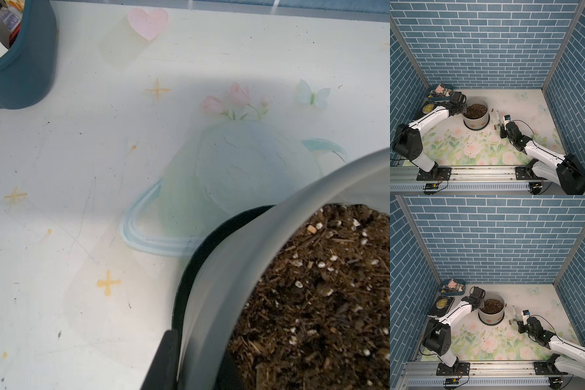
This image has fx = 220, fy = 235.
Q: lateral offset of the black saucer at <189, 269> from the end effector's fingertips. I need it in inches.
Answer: Left: 0.1 in
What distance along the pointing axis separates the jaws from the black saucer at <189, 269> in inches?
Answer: 4.4 in
